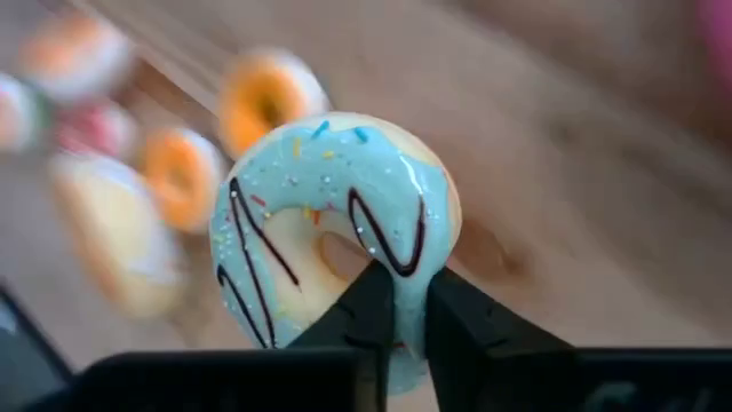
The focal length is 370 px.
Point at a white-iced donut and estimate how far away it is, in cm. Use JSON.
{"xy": [128, 247], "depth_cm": 15.3}
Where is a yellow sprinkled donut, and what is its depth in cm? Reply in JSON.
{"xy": [184, 161], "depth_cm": 17.3}
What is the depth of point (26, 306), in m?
0.29
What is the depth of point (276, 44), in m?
0.16
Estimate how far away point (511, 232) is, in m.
0.13
